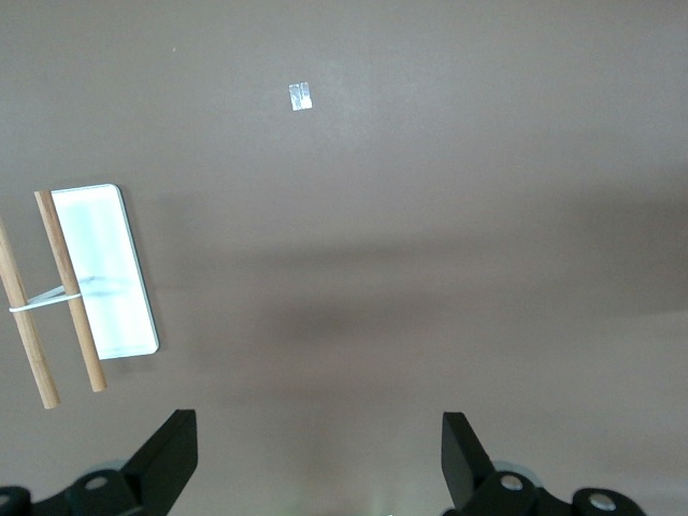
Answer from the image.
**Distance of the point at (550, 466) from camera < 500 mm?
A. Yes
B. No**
B

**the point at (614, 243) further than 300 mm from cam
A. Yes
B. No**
A

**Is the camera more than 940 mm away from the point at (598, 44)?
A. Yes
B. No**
B

